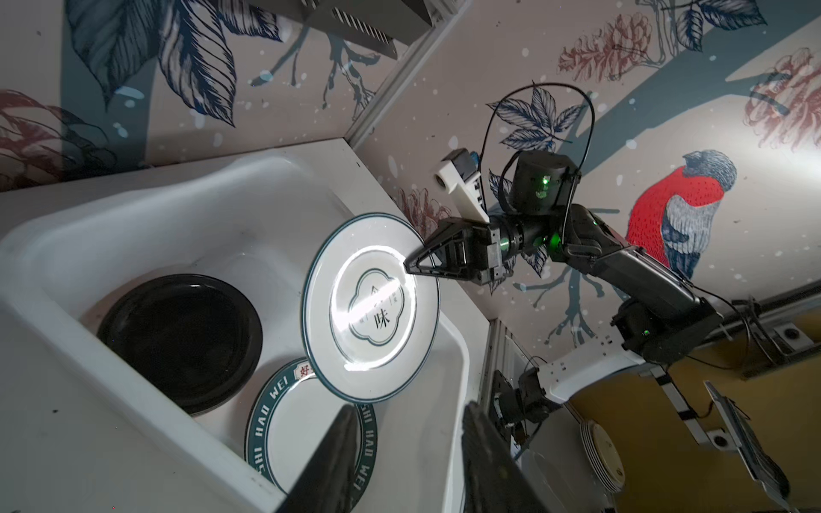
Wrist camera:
Input: How close are the fingertips to the black plate at 184,328, distance-wise?
A. 348 mm
B. 764 mm
C. 158 mm
Output: A
Input: Tell me the sideways distance I'd have to cover to line up with the white plate at 369,307.
A. right 39 mm
B. left 39 mm
Output: B
Input: Quick check: fingertips to the white plate at 369,307, along the approach axis, how far?
A. 363 mm
B. 187 mm
C. 705 mm
D. 96 mm
Output: B
